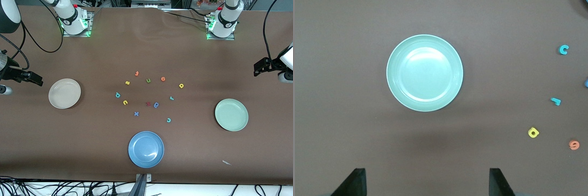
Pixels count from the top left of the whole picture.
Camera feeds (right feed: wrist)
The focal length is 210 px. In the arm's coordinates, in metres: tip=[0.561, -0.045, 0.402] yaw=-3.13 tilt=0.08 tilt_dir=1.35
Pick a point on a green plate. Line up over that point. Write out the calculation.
Green plate: pixel (425, 73)
Spot straight below the gripper: (440, 92)
Error right in the picture ≈ -0.039 m
Error up in the picture ≈ 0.052 m
Picture right, in the arm's axes = (cos(yaw), sin(yaw)) = (cos(-3.13), sin(-3.13)) = (-1.000, -0.012)
Picture up, in the arm's axes = (-sin(yaw), cos(yaw)) = (0.012, -1.000)
Move = error right × picture right + error up × picture up = -0.039 × (-1.000, -0.012) + 0.052 × (0.012, -1.000) = (0.040, -0.052) m
Goal = tip + move = (0.561, -0.045) + (0.040, -0.052) = (0.601, -0.097) m
Length of the move = √(0.040² + (-0.052)²) = 0.066 m
Lined up before the move (within 0.02 m)? 0.066 ≥ 0.02, so no
